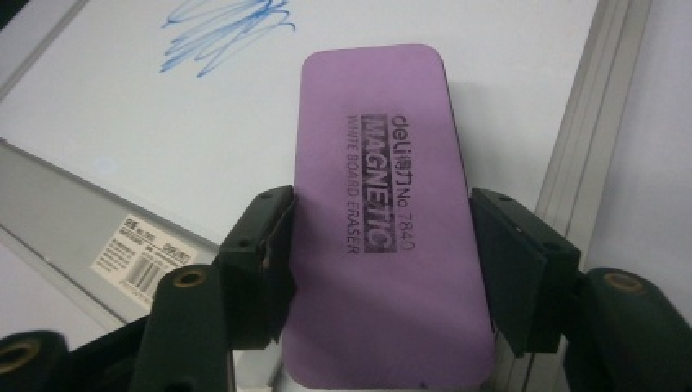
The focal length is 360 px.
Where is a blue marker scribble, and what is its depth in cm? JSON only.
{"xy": [227, 23], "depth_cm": 24.0}
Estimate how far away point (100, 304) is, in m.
0.16
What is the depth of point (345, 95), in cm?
9.9
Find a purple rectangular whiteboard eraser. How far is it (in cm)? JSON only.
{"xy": [387, 330], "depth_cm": 7.8}
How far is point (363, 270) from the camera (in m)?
0.08
